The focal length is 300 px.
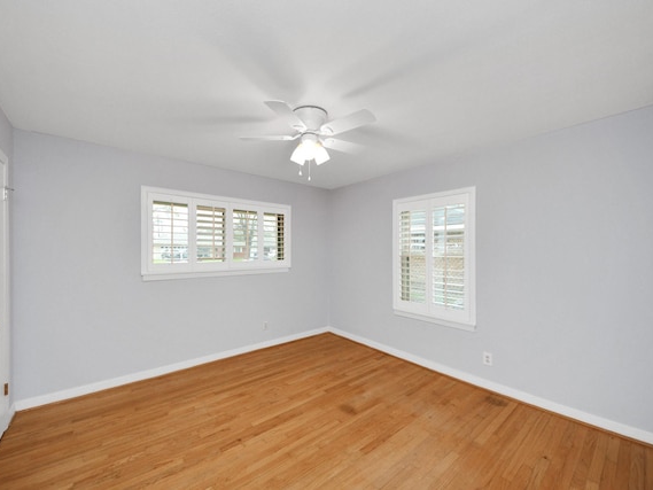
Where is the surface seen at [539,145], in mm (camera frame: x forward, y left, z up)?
(2808, -1937, 911)

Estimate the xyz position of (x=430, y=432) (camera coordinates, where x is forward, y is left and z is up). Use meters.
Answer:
(2.38, -0.81, -1.46)

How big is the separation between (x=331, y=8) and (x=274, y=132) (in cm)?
147

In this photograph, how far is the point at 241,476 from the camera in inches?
73.1

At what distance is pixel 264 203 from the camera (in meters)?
4.21

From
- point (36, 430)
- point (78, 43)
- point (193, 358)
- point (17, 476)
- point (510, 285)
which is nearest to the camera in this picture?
point (78, 43)

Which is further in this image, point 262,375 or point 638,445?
point 262,375

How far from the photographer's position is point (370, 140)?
2.89 metres

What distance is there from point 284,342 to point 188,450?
2.37 meters

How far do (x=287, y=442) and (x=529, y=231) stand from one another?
9.14 ft

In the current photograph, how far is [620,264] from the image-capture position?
2.41 m

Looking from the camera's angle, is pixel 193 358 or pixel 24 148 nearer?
pixel 24 148

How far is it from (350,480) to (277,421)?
2.70 ft

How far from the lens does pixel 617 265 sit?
242cm

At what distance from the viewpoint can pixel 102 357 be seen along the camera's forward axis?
294cm

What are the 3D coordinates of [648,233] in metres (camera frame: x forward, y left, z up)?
(2.30, -2.37, 0.09)

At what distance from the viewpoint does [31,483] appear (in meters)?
1.75

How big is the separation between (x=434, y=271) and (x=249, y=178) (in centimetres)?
267

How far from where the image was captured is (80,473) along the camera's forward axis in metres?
1.84

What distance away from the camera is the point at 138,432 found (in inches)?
89.7

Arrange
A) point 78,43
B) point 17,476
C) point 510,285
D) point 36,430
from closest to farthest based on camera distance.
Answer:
point 78,43, point 17,476, point 36,430, point 510,285

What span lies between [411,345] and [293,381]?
1568 millimetres

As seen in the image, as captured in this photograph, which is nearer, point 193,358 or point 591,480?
point 591,480
